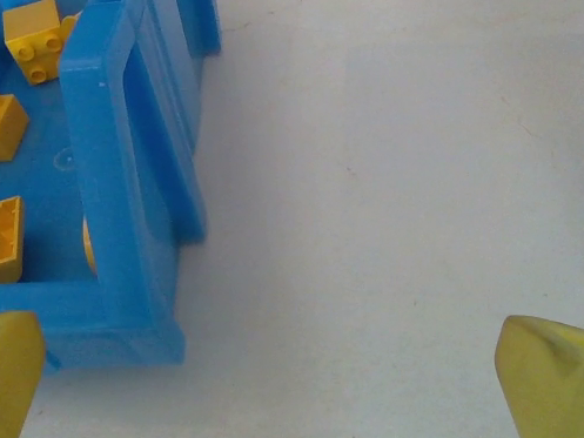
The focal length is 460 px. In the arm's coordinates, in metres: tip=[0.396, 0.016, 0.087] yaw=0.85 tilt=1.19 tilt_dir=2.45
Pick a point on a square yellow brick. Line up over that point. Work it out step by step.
Square yellow brick: pixel (35, 39)
Spot straight below the gripper: (290, 426)
Offset right in the image ≈ -0.138 m
Offset up in the image ≈ 0.193 m
Image right, in the arm's axes = (cos(yaw), sin(yaw)) = (cos(0.85), sin(0.85)) = (0.660, 0.751)
Image up, in the arm's axes = (-sin(yaw), cos(yaw)) = (-0.751, 0.660)
Move = offset right × image right + offset up × image up = -0.138 × (0.660, 0.751) + 0.193 × (-0.751, 0.660) = (-0.236, 0.024) m
New position = tip + move = (0.396, 0.016) + (-0.236, 0.024) = (0.160, 0.040) m
Distance to move = √((-0.236)² + 0.024²) = 0.237 m
Lined up already (within 0.02 m)? 0.237 ≥ 0.02, so no
